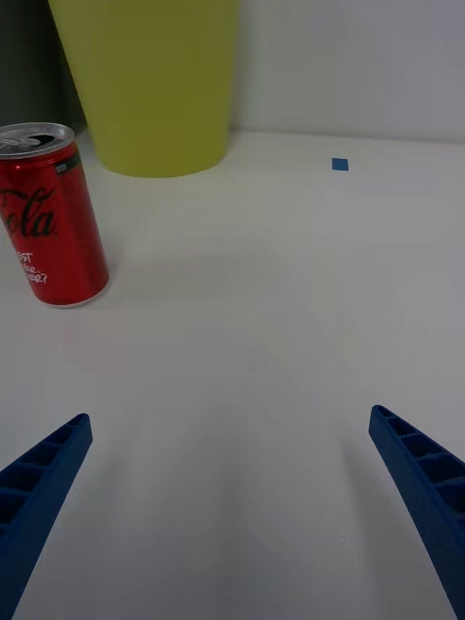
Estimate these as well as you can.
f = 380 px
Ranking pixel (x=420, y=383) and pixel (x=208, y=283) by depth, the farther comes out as pixel (x=208, y=283).
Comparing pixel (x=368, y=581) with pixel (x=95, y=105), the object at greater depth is pixel (x=95, y=105).
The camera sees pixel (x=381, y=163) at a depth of 46.1 cm.
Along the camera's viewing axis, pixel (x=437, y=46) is 44.8 cm out.
